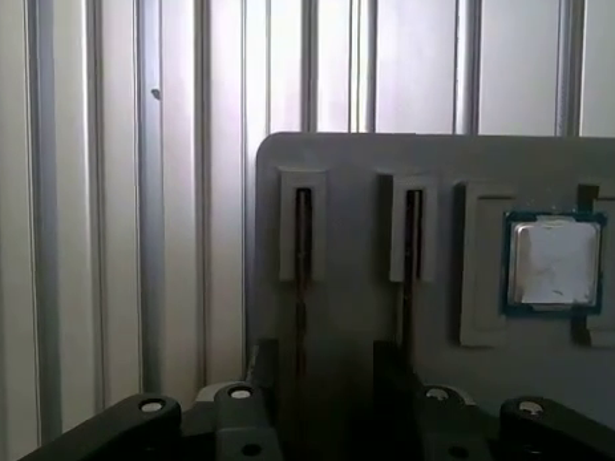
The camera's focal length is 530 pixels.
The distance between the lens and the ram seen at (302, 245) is 17.1 cm.
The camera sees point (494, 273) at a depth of 18.7 cm.
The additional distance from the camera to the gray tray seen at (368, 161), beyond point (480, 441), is 9.5 cm.
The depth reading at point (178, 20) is 18.9 cm.
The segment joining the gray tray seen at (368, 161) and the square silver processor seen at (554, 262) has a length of 7.3 cm.
